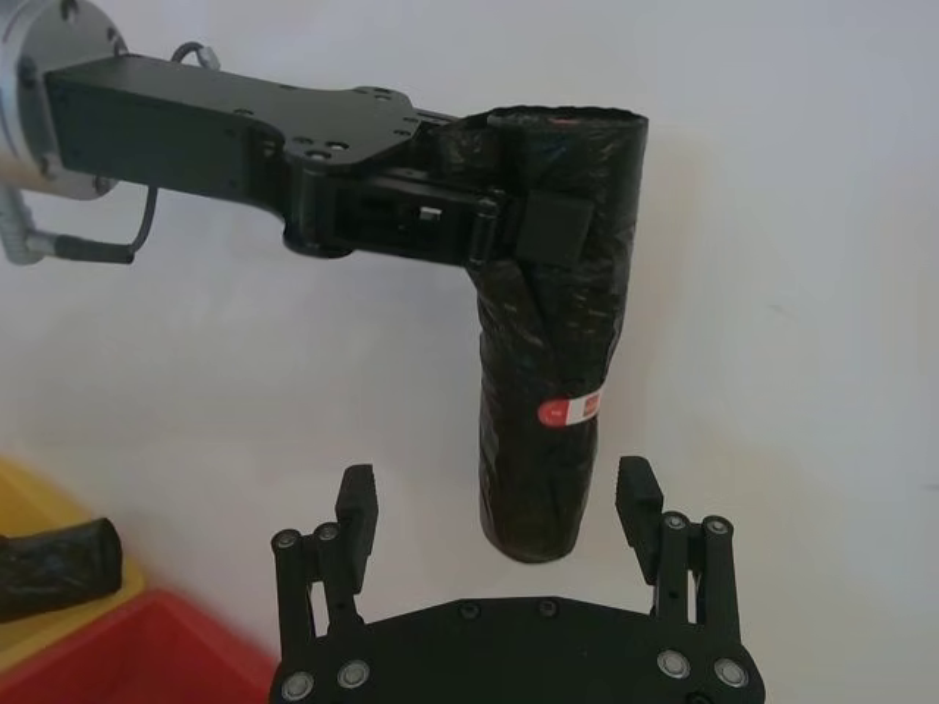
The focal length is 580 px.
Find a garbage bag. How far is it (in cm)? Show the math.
Pixel: (53, 571)
Opposite edges: (52, 531), (65, 608)
Span in pixels = √((65 − 52)² + (608 − 531)²) = 78 px
Actual span ≈ 4.5 cm
Distance = focal length × actual span / span in pixels = 580 × 4.5 / 78 = 33.5 cm
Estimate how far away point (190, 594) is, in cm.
40.5
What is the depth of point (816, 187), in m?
0.21
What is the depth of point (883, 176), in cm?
19.8
